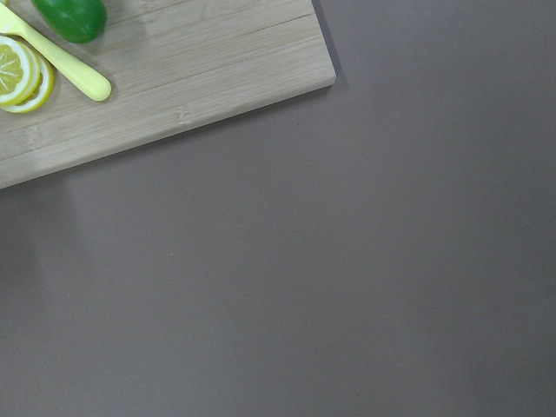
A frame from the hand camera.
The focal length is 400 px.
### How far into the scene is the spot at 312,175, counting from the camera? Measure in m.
From where the picture was taken, the spot at 312,175 is about 0.379 m away.

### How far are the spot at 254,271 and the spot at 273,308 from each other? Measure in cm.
The distance from the spot at 254,271 to the spot at 273,308 is 3.8 cm.

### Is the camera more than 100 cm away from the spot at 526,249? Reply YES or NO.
NO

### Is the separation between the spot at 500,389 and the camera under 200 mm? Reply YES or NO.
NO

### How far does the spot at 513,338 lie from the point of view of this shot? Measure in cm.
In this image, the depth of the spot at 513,338 is roughly 38.3 cm.

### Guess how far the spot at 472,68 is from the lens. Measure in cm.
Seen from the camera, the spot at 472,68 lies at a depth of 38.8 cm.

